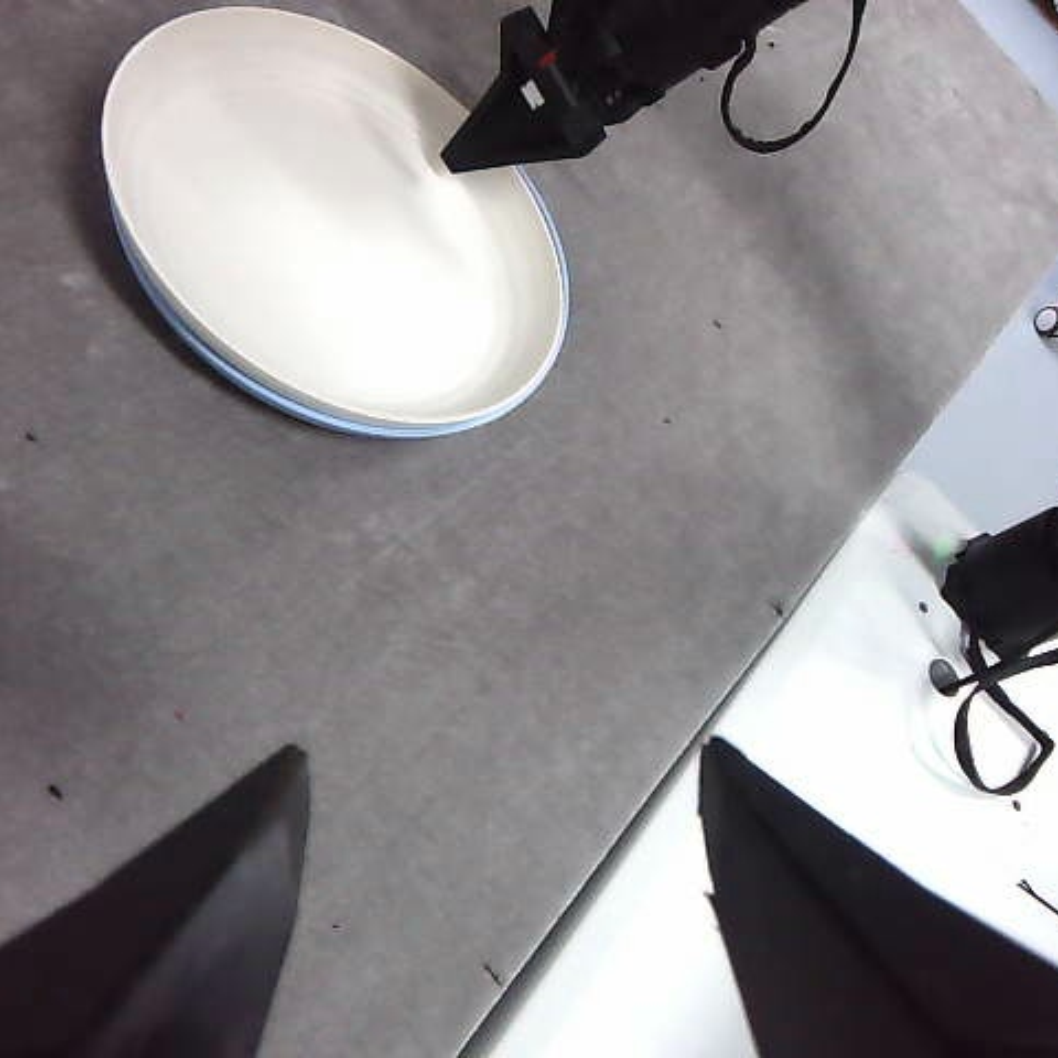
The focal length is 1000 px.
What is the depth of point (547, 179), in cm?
52.8
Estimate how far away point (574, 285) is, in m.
0.506
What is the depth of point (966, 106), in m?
0.777
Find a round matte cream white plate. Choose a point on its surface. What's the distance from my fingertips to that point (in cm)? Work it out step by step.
Where the fingertips would meet: at (516, 770), depth ~ 12.3 cm
Round matte cream white plate: at (375, 292), depth ~ 44.0 cm
Forward = object depth - fingertip depth = 44.0 - 12.3 = 31.7 cm
Right of the fingertips ~ -5.9 cm
Down from the fingertips ~ -13.5 cm
Total distance = sqrt(forward**2 + right**2 + down**2) = sqrt(31.7**2 + (-5.9)**2 + (-13.5)**2) = 35.0 cm
